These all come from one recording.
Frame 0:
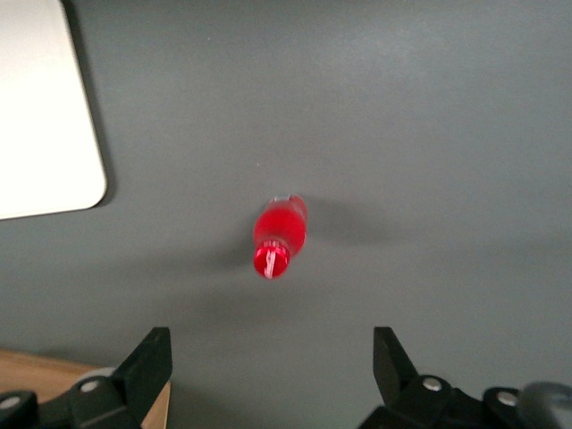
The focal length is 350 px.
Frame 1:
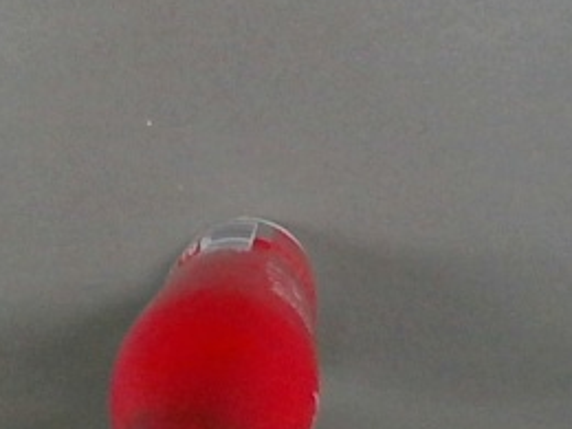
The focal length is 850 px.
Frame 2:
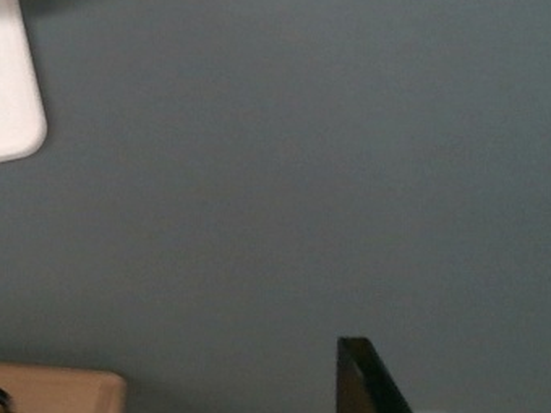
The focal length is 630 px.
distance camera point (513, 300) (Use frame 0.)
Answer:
443 mm.
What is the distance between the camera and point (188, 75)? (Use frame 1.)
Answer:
It's roughly 296 mm from the lens.
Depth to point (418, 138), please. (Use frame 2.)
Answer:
Close to 727 mm.
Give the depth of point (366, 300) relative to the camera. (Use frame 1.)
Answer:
Roughly 310 mm.
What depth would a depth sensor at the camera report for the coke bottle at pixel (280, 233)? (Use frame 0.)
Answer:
Estimated at 291 mm.
